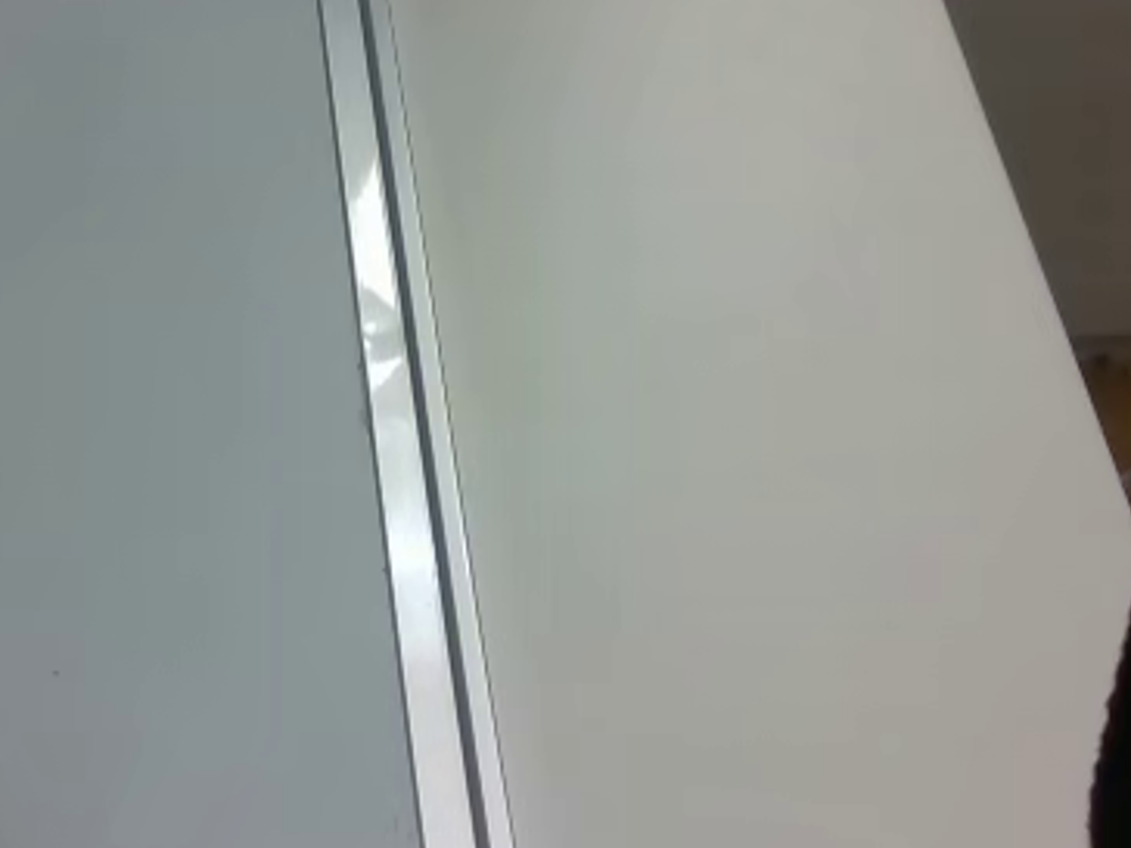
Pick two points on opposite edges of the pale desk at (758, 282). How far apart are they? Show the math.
Actual size ≈ 15.6 cm
Endpoints: (439, 330), (1029, 243)
Apparent size = √((1029 - 439)² + (330 - 243)²) = 596 px
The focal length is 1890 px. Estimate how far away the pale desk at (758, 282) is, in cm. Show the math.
Depth = focal length · actual size / apparent size = 1890 · 15.6 / 596 = 49.5 cm
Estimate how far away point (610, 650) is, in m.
0.407
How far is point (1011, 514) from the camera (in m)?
0.436
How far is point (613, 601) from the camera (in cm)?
41.4
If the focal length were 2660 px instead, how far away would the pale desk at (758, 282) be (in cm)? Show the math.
Depth = focal length · actual size / apparent size = 2660 · 15.6 / 596 = 69.6 cm
